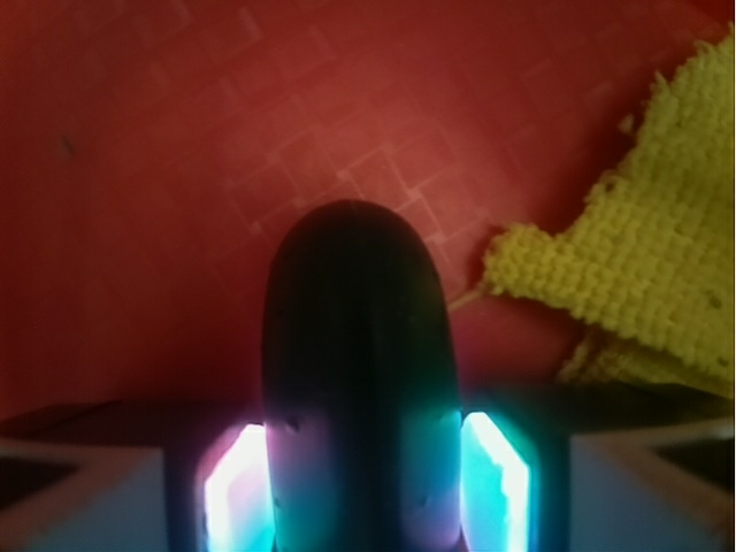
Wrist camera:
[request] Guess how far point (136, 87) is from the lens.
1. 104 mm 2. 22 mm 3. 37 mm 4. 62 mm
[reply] 4
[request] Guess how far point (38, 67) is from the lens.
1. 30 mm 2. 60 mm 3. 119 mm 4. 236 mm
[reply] 2
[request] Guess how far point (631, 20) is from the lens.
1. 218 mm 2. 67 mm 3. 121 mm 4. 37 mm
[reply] 2
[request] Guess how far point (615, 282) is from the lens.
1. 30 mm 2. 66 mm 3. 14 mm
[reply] 2
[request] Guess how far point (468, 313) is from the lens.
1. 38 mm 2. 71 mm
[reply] 2
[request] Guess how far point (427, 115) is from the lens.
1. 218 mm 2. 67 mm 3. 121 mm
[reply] 2
